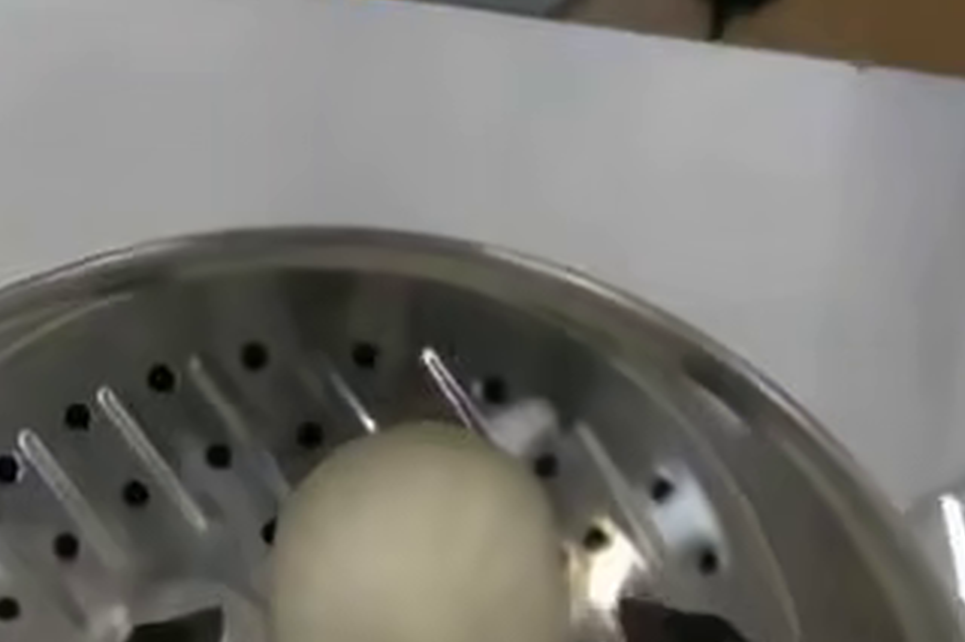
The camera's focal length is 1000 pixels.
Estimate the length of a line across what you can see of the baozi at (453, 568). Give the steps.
Physical size ≈ 7.3 cm
Endpoints: (269, 568), (571, 568)
Size in the image = 571 - 269 = 302 px
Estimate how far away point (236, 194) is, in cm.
39.5
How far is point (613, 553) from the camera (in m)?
0.272
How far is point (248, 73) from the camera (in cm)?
39.0
